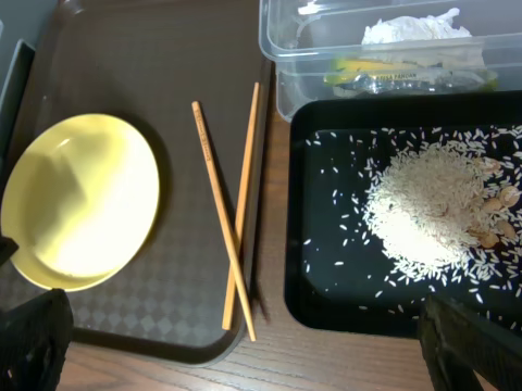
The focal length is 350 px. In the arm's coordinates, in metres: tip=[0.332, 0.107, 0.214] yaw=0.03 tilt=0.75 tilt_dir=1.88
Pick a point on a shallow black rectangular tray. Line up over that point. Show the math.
Shallow black rectangular tray: at (328, 289)
Where the gripper would land: (305, 307)
Gap right in the image ~ 0.020 m
Gap up in the image ~ 0.015 m
Image right, in the arm's axes = (cos(yaw), sin(yaw)) = (cos(0.03), sin(0.03)) = (1.000, 0.030)
Image up, in the arm's axes = (-sin(yaw), cos(yaw)) = (-0.030, 1.000)
Move = gap right * image right + gap up * image up = 0.020 * (1.000, 0.030) + 0.015 * (-0.030, 1.000) = (0.020, 0.016) m
Goal = tip + move = (0.332, 0.107) + (0.020, 0.016) = (0.352, 0.123) m
Distance to move = sqrt(0.020**2 + 0.016**2) = 0.026 m
Lined up to begin with (within 0.02 m)? 0.026 >= 0.02, so no
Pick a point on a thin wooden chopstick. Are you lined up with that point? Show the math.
Thin wooden chopstick: at (230, 239)
Where the gripper would land: (305, 307)
Gap right in the image ~ -0.064 m
Gap up in the image ~ 0.059 m
Image right, in the arm's axes = (cos(yaw), sin(yaw)) = (cos(0.03), sin(0.03)) = (1.000, 0.030)
Image up, in the arm's axes = (-sin(yaw), cos(yaw)) = (-0.030, 1.000)
Move = gap right * image right + gap up * image up = -0.064 * (1.000, 0.030) + 0.059 * (-0.030, 1.000) = (-0.066, 0.057) m
Goal = tip + move = (0.332, 0.107) + (-0.066, 0.057) = (0.266, 0.164) m
Distance to move = sqrt((-0.066)**2 + 0.057**2) = 0.087 m
Lined up (within 0.02 m)? 0.087 >= 0.02, so no
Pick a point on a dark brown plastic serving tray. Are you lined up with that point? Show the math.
Dark brown plastic serving tray: at (136, 58)
Where the gripper would land: (305, 307)
Gap right in the image ~ -0.182 m
Gap up in the image ~ 0.277 m
Image right, in the arm's axes = (cos(yaw), sin(yaw)) = (cos(0.03), sin(0.03)) = (1.000, 0.030)
Image up, in the arm's axes = (-sin(yaw), cos(yaw)) = (-0.030, 1.000)
Move = gap right * image right + gap up * image up = -0.182 * (1.000, 0.030) + 0.277 * (-0.030, 1.000) = (-0.190, 0.272) m
Goal = tip + move = (0.332, 0.107) + (-0.190, 0.272) = (0.142, 0.379) m
Distance to move = sqrt((-0.190)**2 + 0.272**2) = 0.332 m
Lined up (within 0.02 m)? 0.332 >= 0.02, so no
